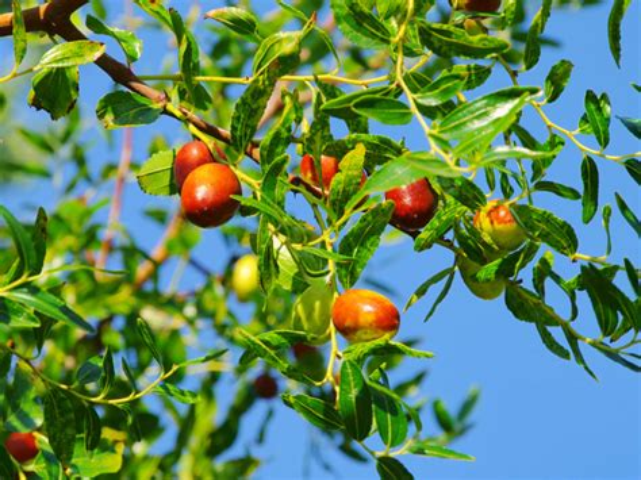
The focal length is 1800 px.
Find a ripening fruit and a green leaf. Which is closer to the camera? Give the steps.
Ripening fruit: at (210, 195), depth ≈ 71.2 cm
Green leaf: at (483, 118), depth ≈ 63.7 cm
Comparison: 63.7 < 71.2
Answer: green leaf
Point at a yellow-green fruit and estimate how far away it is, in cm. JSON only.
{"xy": [314, 311], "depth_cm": 72.0}
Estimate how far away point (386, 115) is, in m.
0.666
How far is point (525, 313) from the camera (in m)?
0.752
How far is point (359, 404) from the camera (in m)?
0.683
